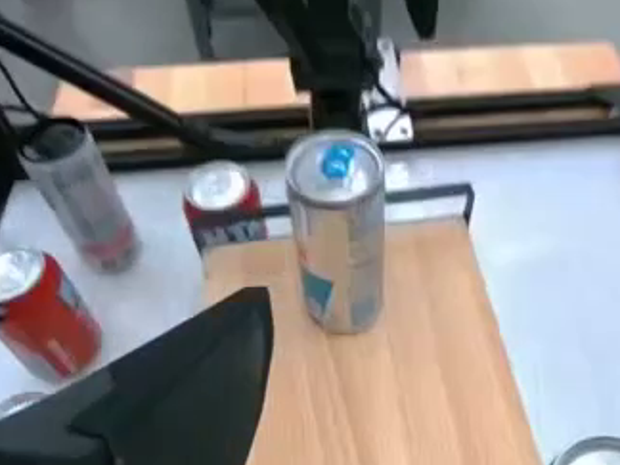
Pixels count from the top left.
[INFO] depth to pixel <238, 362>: 0.091 meters
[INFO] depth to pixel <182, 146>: 0.729 meters
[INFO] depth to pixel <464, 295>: 0.424 meters
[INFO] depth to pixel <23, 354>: 0.534 meters
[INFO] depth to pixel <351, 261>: 0.346 meters
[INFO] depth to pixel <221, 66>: 0.843 meters
